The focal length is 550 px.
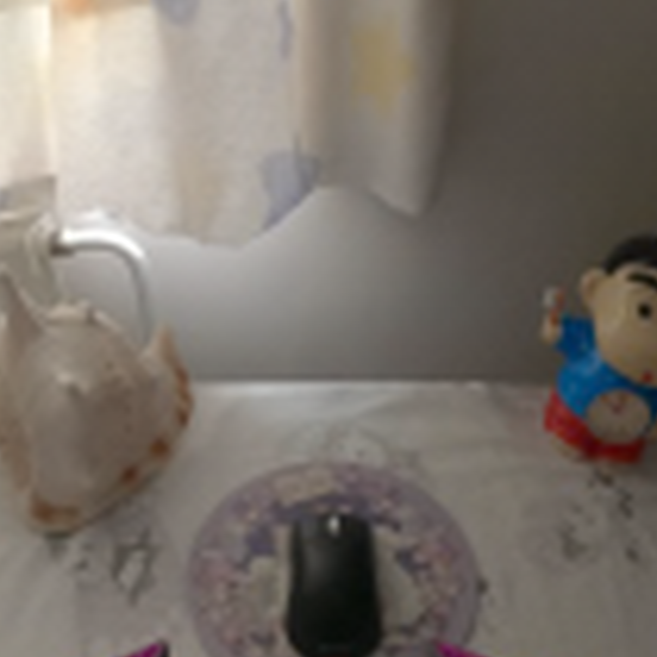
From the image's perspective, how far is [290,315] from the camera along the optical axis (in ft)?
2.517

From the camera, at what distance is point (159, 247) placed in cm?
68.7

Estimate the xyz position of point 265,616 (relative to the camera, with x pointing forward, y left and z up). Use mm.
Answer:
(354, 44, -205)

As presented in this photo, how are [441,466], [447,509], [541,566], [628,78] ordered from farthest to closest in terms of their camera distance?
[628,78] > [441,466] > [447,509] > [541,566]

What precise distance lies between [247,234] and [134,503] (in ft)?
0.968

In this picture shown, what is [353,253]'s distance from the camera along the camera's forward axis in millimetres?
717

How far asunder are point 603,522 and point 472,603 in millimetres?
165

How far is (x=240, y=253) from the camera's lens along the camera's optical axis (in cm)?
70.8

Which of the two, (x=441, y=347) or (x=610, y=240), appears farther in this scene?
(x=441, y=347)

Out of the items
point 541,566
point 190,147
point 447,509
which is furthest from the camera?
point 190,147

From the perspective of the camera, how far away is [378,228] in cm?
69.5

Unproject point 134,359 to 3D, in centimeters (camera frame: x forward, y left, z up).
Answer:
(43.7, 16.1, -2.2)

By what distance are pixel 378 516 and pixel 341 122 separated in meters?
0.443

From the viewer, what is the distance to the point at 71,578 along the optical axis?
0.359 m

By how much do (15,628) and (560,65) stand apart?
0.781m

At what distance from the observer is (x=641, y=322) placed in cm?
40.1

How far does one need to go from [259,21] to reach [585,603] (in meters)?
0.584

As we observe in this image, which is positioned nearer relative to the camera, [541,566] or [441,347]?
[541,566]

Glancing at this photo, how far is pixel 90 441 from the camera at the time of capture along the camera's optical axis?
380 millimetres

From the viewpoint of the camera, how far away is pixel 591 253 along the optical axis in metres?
0.723

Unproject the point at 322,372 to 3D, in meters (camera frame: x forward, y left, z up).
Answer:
(0.829, 0.009, -0.065)

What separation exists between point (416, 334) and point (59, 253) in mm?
507
